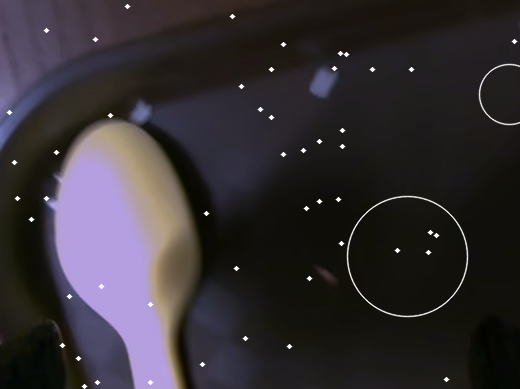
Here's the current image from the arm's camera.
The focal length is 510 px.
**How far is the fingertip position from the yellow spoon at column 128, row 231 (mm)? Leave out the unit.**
52

